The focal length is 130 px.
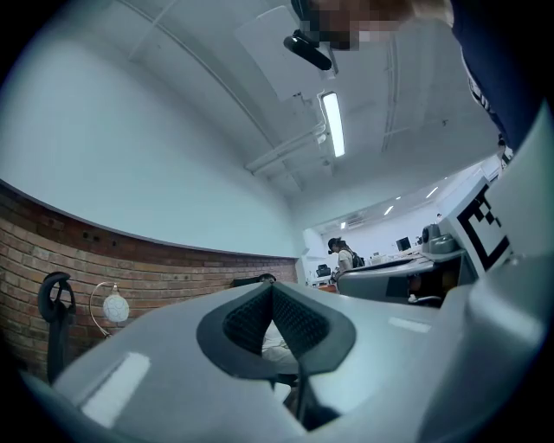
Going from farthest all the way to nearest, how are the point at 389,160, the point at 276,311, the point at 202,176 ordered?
the point at 389,160, the point at 202,176, the point at 276,311

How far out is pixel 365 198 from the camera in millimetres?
2780

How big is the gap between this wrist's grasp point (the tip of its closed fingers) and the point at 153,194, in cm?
106.8

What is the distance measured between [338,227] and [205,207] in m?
6.522

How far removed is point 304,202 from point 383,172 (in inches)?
90.31

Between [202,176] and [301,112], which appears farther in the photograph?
[301,112]

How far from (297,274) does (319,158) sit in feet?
8.580

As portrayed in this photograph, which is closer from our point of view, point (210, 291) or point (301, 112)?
point (210, 291)

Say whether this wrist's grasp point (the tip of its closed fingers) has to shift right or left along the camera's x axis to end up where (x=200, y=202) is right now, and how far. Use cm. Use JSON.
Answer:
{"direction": "left", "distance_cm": 66.8}

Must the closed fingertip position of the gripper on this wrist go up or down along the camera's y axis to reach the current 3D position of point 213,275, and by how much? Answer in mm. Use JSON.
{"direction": "down", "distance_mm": 485}

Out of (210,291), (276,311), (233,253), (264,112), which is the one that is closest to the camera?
(276,311)

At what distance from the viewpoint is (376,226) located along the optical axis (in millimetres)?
5421

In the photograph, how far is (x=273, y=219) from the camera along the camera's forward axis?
243.2 cm

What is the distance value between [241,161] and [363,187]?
9.529 feet

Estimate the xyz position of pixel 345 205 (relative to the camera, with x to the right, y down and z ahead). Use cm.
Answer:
(179.5, -32.7, 297.1)

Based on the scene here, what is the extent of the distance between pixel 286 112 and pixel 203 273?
2498 mm

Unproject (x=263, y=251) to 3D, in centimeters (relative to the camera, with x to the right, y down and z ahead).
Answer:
(-13.1, 45.4, 177.2)

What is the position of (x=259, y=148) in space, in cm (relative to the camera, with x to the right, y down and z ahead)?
(-24.7, -126.4, 217.1)

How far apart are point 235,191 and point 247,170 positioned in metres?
0.644

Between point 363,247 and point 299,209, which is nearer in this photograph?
point 299,209

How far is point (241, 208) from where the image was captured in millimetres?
1647

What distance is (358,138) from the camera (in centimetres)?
242.8

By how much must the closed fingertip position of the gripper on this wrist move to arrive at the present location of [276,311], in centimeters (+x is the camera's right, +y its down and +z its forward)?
(-0.5, 2.2, -1.8)

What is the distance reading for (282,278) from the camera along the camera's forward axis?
2.300 m

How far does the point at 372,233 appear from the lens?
5.436 metres

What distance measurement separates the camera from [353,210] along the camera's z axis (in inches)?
112.30

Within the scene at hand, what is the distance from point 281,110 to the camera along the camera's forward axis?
1.742 m
